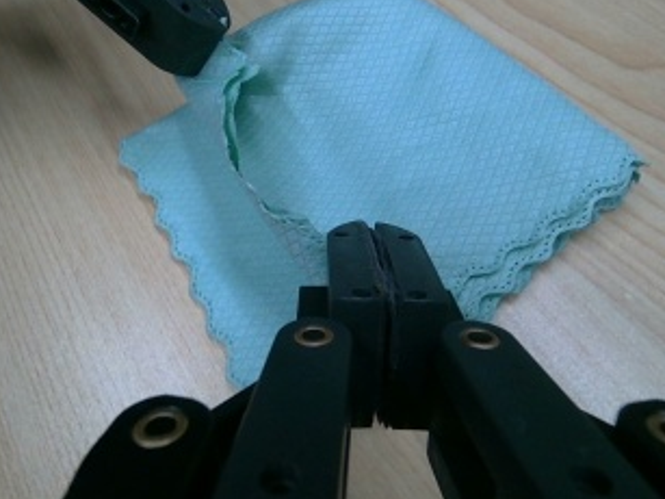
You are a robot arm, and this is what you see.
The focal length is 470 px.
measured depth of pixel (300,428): 0.05 metres.
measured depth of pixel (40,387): 0.13 metres.
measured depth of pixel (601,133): 0.14 metres.
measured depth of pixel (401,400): 0.08 metres.
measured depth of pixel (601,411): 0.11 metres.
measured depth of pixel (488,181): 0.13 metres.
